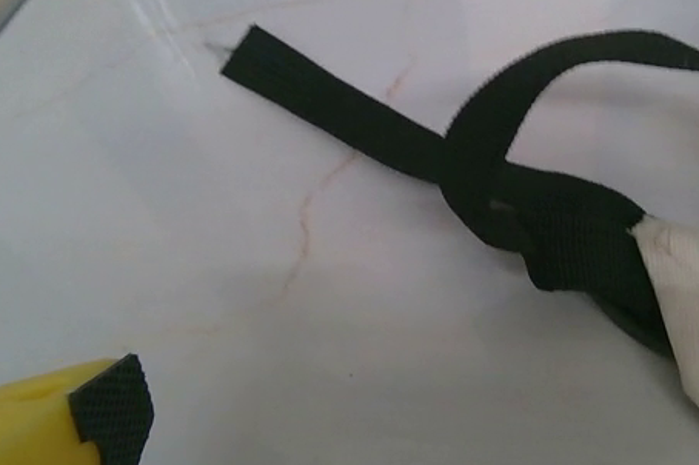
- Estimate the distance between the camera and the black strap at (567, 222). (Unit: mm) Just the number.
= 158
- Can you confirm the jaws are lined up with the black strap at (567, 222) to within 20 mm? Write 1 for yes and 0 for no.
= 0
